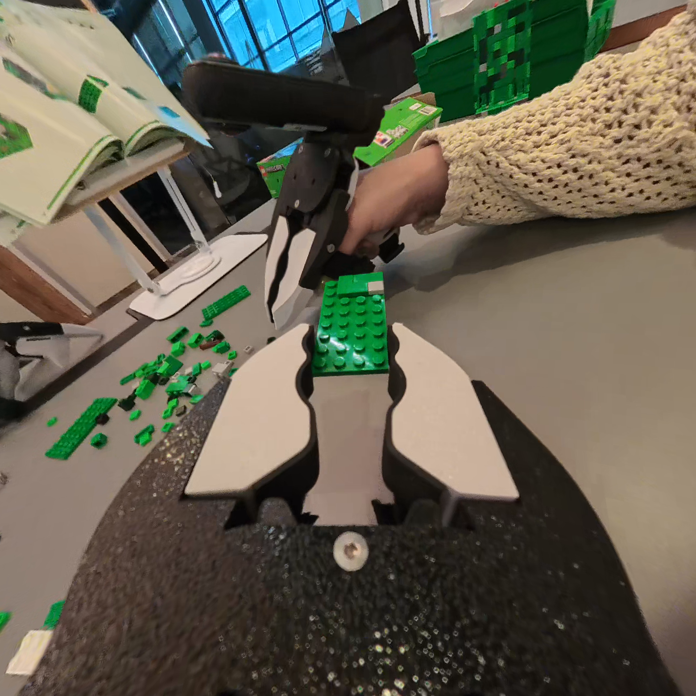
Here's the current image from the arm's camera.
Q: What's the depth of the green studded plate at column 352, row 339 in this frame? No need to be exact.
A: ~131 mm
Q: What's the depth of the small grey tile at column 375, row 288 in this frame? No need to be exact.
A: ~148 mm
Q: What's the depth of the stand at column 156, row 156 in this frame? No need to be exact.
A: ~401 mm
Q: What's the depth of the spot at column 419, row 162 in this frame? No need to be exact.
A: ~222 mm
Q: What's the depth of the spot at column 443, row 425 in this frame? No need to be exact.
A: ~78 mm
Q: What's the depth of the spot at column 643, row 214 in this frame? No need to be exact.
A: ~235 mm
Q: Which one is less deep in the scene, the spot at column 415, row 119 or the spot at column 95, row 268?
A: the spot at column 415, row 119
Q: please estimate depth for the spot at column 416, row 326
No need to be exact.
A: ~234 mm
